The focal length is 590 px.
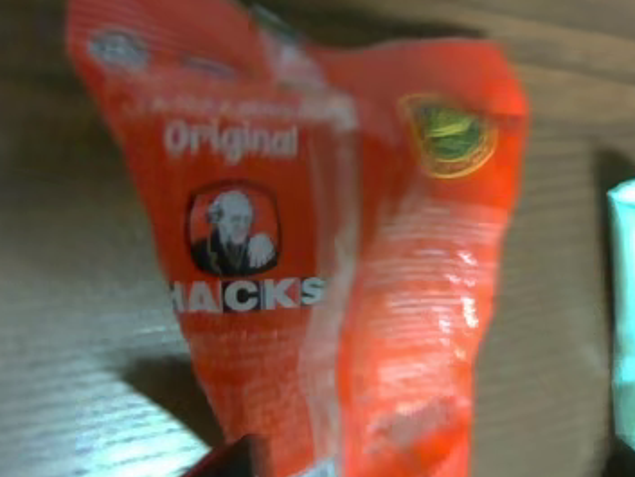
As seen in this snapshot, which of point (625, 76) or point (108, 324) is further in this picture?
point (625, 76)

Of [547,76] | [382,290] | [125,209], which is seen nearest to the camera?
[382,290]

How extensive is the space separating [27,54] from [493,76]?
0.116m

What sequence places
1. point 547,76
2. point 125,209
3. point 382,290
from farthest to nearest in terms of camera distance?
point 547,76 > point 125,209 > point 382,290

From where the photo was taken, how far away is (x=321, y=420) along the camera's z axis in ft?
0.414

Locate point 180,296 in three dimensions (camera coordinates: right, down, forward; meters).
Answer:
(-0.024, 0.011, 0.113)

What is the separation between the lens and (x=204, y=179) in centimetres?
11.3

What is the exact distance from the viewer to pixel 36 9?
149 mm

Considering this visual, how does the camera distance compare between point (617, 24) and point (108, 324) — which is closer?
point (108, 324)

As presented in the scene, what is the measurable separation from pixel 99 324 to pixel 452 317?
8.9 cm

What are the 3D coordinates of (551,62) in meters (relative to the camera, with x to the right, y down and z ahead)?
(0.076, -0.058, 0.183)

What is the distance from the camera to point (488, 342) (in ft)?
0.615

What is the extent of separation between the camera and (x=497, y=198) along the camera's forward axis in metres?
0.146

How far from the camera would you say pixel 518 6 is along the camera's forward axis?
0.178 m

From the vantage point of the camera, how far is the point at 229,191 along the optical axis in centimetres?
11.4

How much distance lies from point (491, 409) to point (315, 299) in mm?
101

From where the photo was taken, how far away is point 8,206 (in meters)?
0.151

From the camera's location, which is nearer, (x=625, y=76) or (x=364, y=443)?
(x=364, y=443)

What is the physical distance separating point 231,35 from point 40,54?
5.1cm

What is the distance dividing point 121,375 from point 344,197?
0.080 m

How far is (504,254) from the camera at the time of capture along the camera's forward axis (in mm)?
186

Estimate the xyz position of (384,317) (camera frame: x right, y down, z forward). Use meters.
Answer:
(0.016, 0.018, 0.134)

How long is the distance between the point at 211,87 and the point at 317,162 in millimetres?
24
